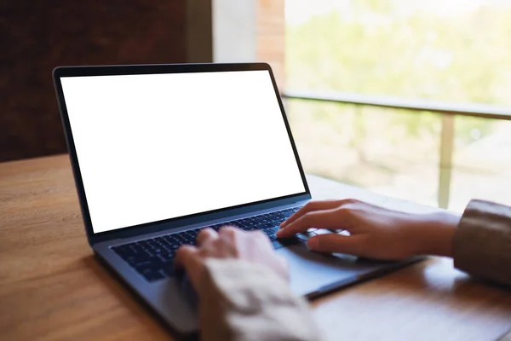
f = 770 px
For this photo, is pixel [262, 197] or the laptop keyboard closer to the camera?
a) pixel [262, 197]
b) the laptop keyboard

b

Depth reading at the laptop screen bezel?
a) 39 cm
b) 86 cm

b

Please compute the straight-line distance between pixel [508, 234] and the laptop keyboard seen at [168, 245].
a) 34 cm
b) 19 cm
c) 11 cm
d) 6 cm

a

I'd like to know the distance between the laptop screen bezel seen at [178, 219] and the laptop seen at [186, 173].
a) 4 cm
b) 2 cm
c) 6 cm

c

